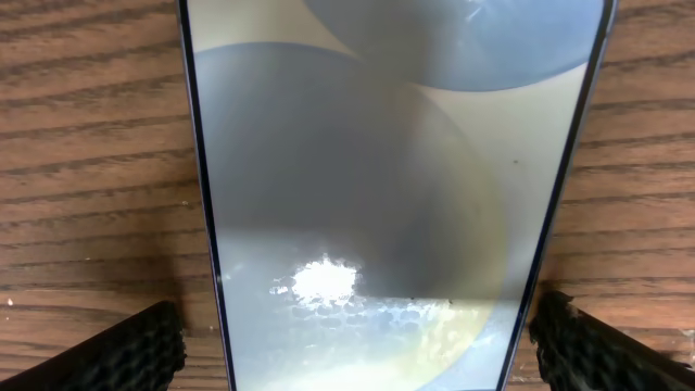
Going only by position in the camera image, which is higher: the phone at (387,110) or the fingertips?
the phone at (387,110)

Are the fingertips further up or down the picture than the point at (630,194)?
down

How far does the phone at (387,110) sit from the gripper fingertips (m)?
about 0.058m

